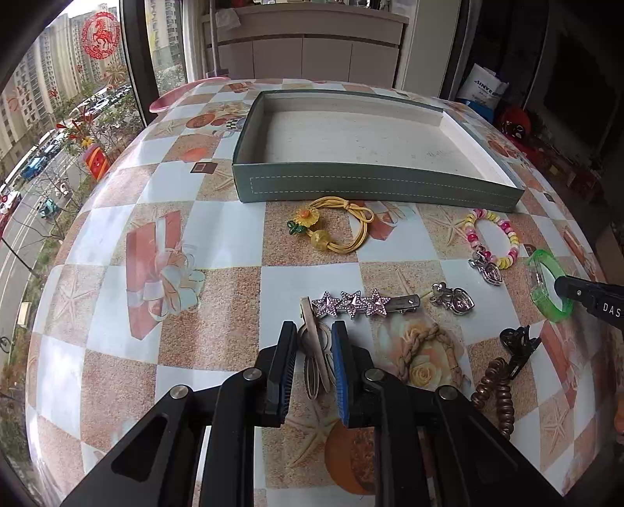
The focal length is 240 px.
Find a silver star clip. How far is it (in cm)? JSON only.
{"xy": [351, 303], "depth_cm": 13.6}
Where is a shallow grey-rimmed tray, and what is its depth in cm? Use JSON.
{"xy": [304, 145], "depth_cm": 23.3}
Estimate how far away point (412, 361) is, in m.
0.122
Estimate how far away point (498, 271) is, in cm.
15.3
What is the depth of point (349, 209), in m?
0.173
